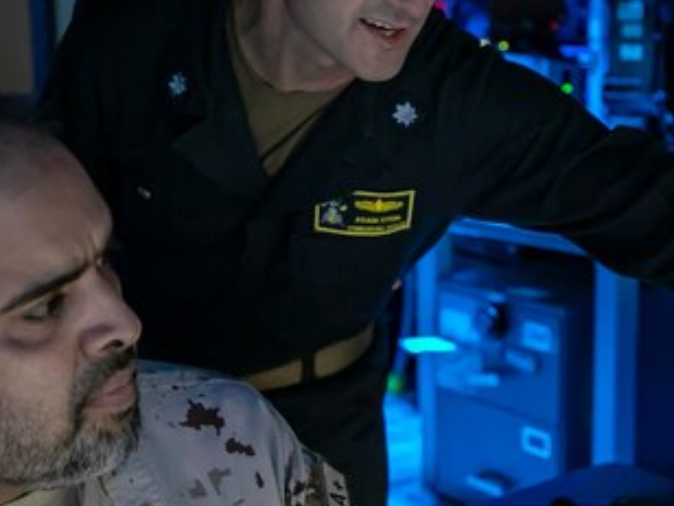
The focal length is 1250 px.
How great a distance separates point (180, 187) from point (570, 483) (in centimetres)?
119

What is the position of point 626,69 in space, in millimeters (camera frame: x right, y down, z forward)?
(993, -630, 4274)

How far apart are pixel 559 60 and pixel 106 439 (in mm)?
3597

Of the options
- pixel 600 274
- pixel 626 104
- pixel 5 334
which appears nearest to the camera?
pixel 5 334

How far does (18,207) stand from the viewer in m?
1.27

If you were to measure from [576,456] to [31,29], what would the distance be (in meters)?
1.96

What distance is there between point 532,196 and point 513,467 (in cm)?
210

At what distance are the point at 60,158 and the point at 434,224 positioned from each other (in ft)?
2.46

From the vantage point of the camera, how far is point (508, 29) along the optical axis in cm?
516

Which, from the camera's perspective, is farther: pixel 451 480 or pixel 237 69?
pixel 451 480

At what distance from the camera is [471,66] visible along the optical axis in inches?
71.9

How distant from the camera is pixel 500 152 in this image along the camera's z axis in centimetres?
180

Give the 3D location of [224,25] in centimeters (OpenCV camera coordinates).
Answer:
(-17, -35, 188)

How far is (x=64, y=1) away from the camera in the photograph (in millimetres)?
2620

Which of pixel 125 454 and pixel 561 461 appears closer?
pixel 125 454

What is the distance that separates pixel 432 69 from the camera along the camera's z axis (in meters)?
1.84

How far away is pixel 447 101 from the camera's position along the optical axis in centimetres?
181

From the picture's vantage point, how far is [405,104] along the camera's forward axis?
71.1 inches

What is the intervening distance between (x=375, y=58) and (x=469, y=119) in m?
0.21

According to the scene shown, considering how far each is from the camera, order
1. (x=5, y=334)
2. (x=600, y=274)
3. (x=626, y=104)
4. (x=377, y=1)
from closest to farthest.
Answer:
1. (x=5, y=334)
2. (x=377, y=1)
3. (x=600, y=274)
4. (x=626, y=104)

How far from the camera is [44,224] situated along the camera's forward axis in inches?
50.2

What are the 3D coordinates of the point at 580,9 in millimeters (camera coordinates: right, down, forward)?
(1120, -1116, 5721)
